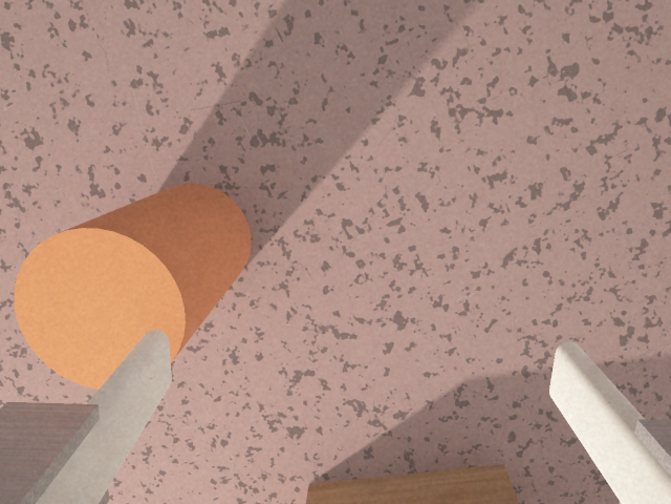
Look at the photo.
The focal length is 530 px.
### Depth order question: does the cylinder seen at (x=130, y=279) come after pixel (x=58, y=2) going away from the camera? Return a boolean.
False

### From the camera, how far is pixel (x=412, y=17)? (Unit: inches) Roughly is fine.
8 in

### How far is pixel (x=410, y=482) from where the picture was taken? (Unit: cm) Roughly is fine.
24 cm

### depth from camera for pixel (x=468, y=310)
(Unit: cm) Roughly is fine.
22 cm

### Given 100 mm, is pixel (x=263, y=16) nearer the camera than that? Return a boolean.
False

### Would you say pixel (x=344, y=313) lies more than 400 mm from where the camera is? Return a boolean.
False

